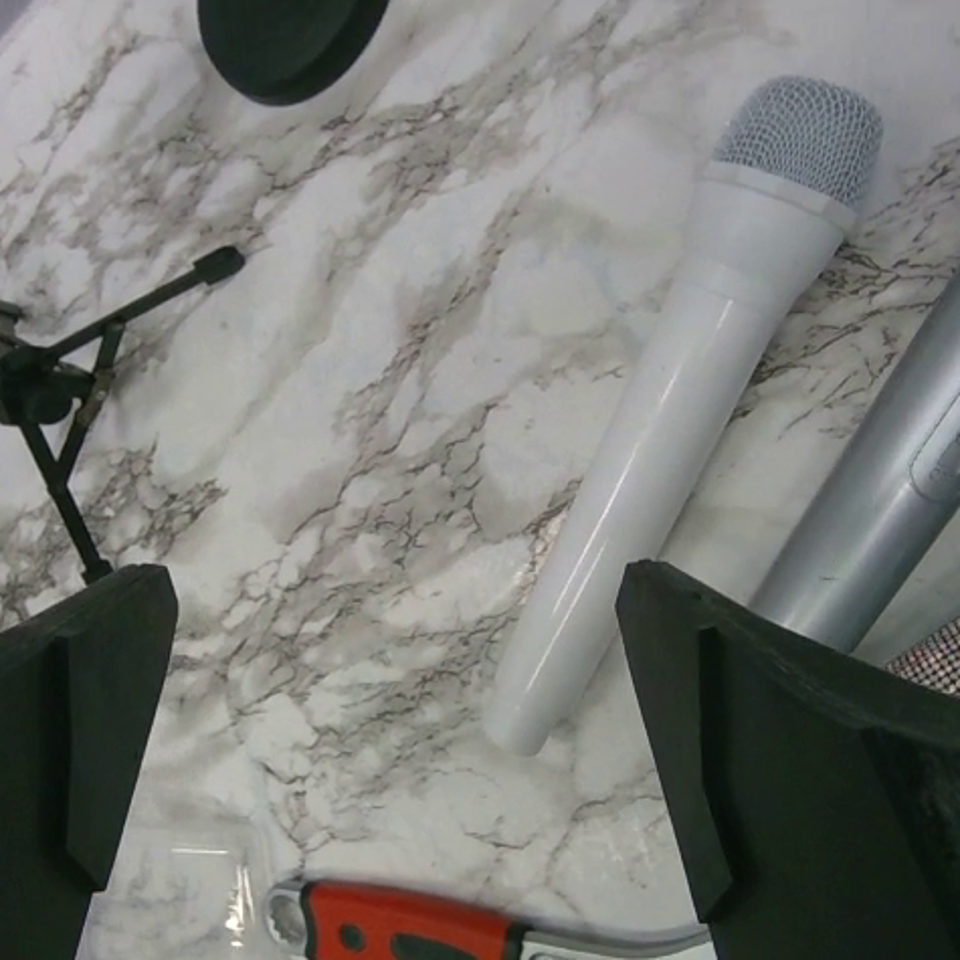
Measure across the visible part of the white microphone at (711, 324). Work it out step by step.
Physical size ≈ 23.0 cm
Edge pixels: (492, 739), (837, 87)
Size in pixels = √((837 − 492)² + (739 − 87)²) = 738 px
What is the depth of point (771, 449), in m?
0.26
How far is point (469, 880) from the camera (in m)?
0.32
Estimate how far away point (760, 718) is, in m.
0.09
